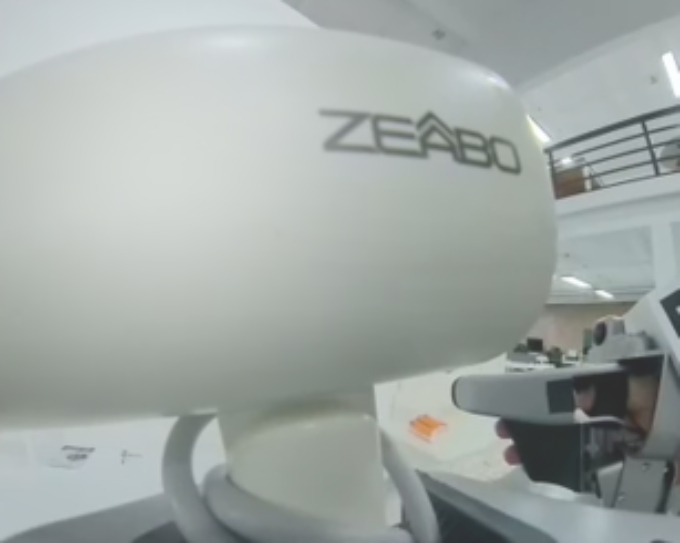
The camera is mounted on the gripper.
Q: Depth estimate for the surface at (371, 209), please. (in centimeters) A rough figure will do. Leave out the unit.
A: 5
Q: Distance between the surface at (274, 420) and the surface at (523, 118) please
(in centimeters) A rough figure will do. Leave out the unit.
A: 11
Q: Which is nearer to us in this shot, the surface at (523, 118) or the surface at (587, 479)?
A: surface at (523, 118)
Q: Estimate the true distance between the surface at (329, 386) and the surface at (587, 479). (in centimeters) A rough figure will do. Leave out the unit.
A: 23
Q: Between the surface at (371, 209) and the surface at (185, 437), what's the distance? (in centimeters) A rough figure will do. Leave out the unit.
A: 8
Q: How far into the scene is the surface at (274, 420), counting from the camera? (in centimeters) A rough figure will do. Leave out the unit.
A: 6
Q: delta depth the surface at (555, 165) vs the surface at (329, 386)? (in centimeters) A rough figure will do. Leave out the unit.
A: 378
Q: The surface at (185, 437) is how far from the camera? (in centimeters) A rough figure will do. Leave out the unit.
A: 7
